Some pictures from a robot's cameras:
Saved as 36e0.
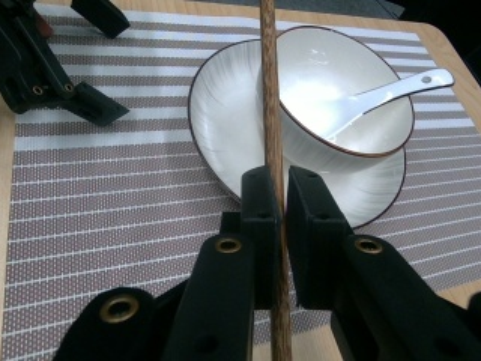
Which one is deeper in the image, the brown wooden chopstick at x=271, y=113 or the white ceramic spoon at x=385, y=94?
white ceramic spoon

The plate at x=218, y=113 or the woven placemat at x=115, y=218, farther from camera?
plate

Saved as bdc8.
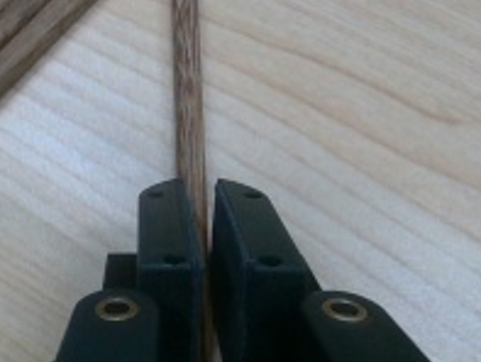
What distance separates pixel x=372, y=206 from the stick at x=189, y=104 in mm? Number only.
49

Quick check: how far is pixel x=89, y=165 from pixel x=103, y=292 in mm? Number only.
52

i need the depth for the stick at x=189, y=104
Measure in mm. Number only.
131

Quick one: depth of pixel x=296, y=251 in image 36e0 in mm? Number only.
87

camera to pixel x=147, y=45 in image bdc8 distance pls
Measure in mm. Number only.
137

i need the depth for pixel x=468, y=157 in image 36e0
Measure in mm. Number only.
337

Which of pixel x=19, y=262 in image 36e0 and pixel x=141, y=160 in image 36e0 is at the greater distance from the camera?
pixel x=141, y=160 in image 36e0

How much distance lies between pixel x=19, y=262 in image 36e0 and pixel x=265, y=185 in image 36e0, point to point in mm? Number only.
172

